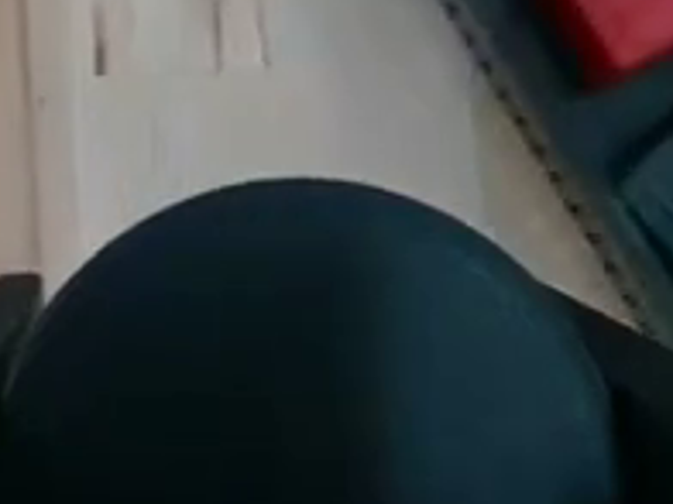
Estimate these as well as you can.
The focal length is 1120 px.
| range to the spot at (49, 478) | 3 in. |
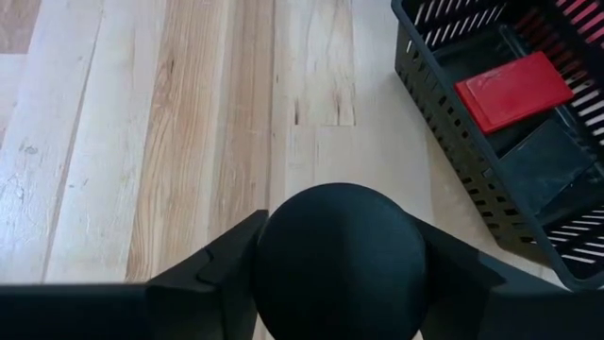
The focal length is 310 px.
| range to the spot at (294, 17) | 8 in. |
